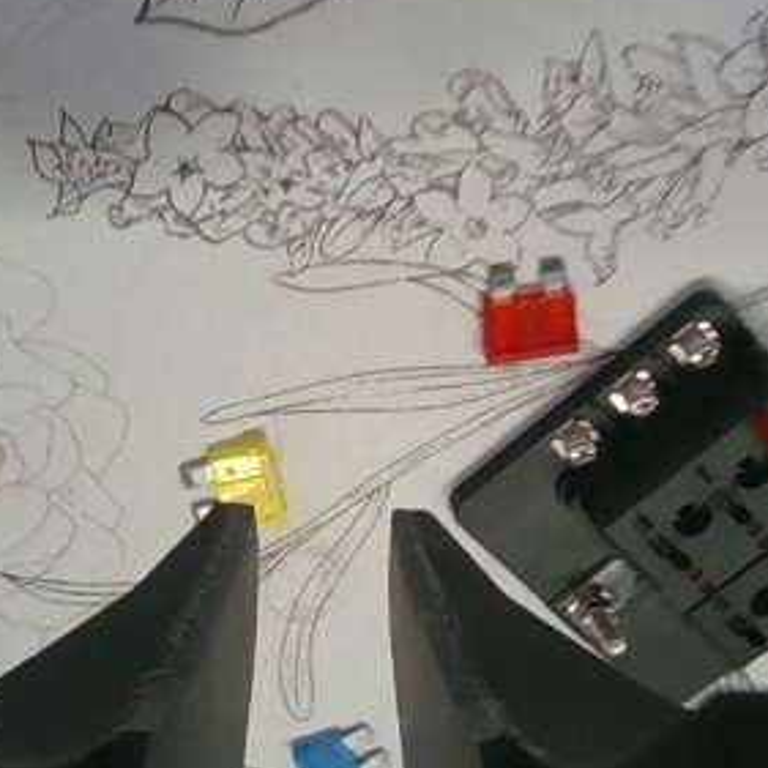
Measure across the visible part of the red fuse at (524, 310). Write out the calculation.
Actual size ≈ 1.9 cm
Edges: (481, 317), (576, 303)
Apparent size = √((576 - 481)² + (317 - 303)²) = 96 px
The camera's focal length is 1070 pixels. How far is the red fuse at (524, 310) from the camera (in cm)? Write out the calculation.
Depth = focal length × actual size / apparent size = 1070 × 1.9 / 96 = 21.2 cm
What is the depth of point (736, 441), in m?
0.205
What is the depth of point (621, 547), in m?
0.214
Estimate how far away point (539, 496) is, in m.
0.224
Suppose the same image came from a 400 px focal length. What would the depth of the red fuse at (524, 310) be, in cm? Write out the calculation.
Depth = focal length × actual size / apparent size = 400 × 1.9 / 96 = 7.9 cm
